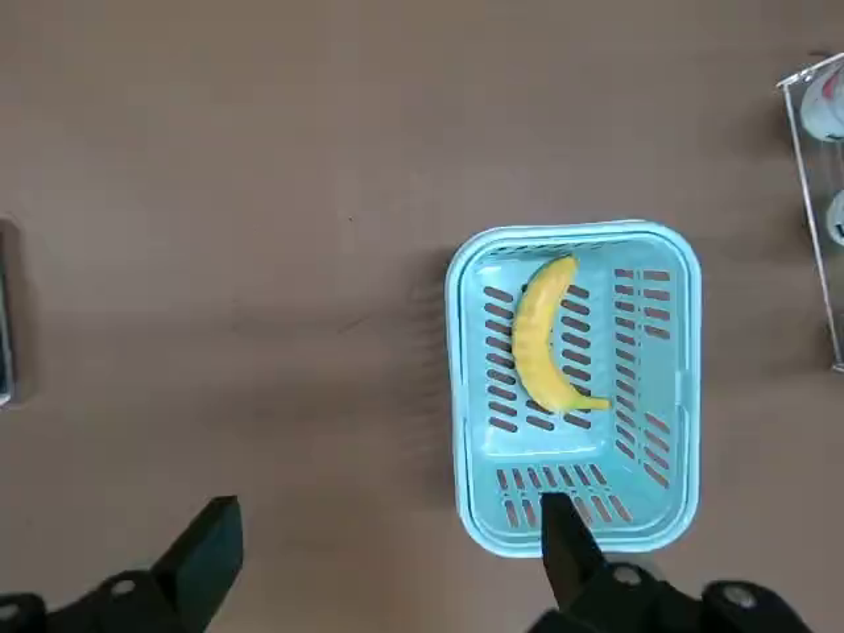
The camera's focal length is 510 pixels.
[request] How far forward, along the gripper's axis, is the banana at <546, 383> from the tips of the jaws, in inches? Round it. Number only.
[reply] 14
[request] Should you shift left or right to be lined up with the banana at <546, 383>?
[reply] right
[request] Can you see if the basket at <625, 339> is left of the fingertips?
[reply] no
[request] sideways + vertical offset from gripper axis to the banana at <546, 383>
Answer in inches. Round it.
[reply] right by 5 and down by 2
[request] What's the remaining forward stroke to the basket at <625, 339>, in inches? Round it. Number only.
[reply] 14
